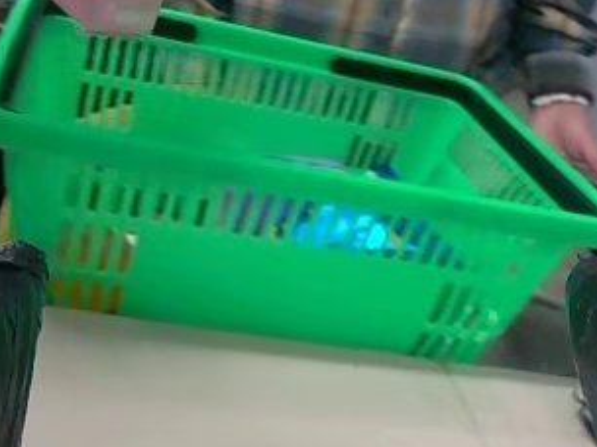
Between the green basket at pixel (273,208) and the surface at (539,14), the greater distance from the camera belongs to the surface at (539,14).
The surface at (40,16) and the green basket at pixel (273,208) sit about 27 cm from each other.
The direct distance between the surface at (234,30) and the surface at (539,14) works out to 40 cm.
